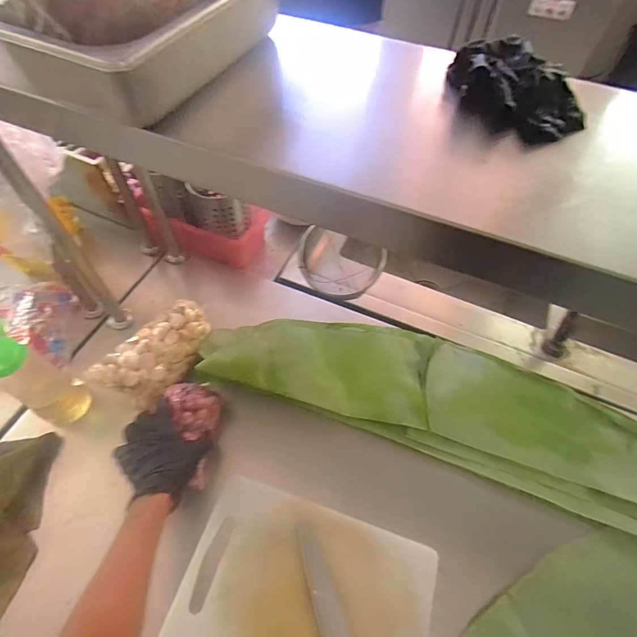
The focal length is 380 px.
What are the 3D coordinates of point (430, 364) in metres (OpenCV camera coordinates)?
(0.215, 0.087, 0.728)

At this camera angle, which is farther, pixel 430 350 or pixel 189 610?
pixel 430 350

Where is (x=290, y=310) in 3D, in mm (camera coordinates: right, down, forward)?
(-63, -17, 856)

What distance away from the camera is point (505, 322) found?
83.7 centimetres

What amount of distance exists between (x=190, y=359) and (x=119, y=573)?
35.0cm

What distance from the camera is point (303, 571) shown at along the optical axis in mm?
555

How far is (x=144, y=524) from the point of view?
0.442m

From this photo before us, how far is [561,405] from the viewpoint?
719mm

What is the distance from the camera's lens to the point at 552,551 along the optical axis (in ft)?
1.908

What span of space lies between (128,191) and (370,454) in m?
0.702

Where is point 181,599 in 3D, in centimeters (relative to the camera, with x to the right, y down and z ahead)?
(-19.1, 39.3, 53.2)

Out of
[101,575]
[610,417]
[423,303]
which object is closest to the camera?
[101,575]

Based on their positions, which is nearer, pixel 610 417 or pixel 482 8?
pixel 610 417

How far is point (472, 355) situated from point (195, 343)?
52.9 cm

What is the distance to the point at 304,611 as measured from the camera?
532 millimetres

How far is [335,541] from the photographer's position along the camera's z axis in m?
0.569

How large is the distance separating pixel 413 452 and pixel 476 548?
17.1 cm

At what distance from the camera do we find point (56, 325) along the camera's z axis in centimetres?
74.1

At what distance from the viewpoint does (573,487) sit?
1.994 ft

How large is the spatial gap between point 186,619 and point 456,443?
19.11 inches

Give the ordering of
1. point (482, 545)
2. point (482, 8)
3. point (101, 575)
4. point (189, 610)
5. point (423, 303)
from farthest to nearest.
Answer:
1. point (482, 8)
2. point (423, 303)
3. point (482, 545)
4. point (189, 610)
5. point (101, 575)

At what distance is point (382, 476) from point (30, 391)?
602 mm
